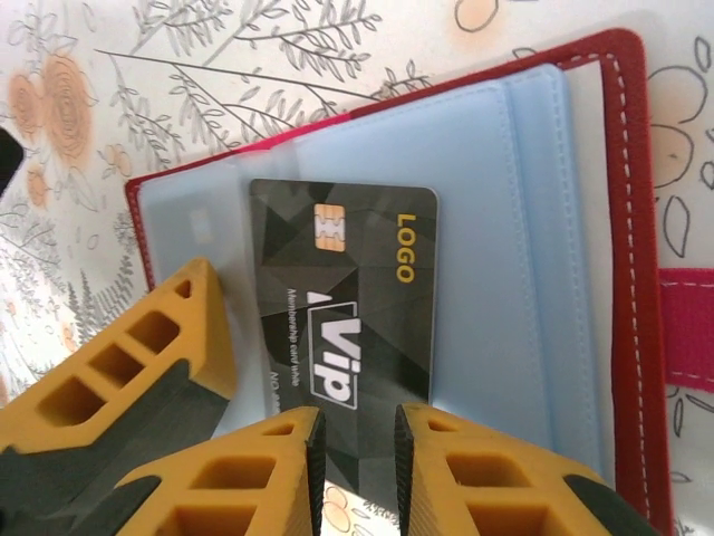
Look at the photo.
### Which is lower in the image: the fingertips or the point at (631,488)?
In the image, the point at (631,488) appears lower than the fingertips.

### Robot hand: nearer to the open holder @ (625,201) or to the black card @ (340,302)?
For the open holder @ (625,201) versus the black card @ (340,302), the item nearer the tool tip is the black card.

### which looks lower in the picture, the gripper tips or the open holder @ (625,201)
In the picture, the gripper tips appear lower than the open holder @ (625,201).

